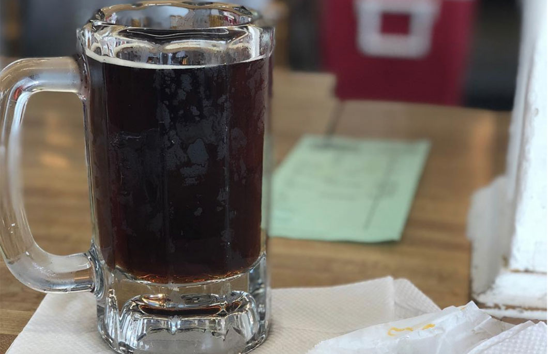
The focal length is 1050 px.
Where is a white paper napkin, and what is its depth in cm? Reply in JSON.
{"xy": [283, 336], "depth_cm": 51.2}
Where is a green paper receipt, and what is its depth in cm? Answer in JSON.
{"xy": [346, 189], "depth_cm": 73.6}
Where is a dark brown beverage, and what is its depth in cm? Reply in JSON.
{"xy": [177, 167], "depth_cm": 46.6}
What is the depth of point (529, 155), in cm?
53.6
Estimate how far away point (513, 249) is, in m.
0.558
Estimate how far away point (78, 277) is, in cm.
49.8
